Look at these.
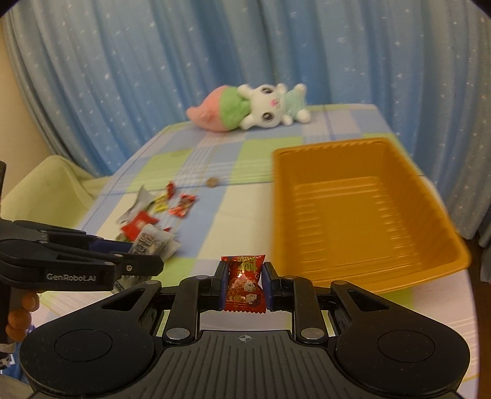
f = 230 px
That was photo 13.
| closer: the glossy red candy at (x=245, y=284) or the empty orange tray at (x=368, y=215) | the glossy red candy |
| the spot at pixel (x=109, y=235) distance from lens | 434 millimetres |
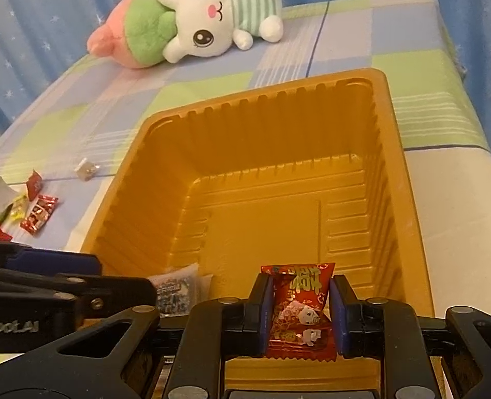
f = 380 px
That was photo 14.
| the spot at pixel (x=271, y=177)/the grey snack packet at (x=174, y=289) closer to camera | the grey snack packet at (x=174, y=289) |
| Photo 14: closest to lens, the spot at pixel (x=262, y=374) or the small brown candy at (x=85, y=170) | the spot at pixel (x=262, y=374) |
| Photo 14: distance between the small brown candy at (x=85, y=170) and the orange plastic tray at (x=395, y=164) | 364 millimetres |
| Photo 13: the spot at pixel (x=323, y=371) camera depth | 42 millimetres |
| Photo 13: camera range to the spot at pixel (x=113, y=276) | 124 millimetres |
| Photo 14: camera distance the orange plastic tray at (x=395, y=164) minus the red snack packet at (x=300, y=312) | 78 millimetres |
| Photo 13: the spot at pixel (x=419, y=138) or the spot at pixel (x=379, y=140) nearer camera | the spot at pixel (x=379, y=140) |
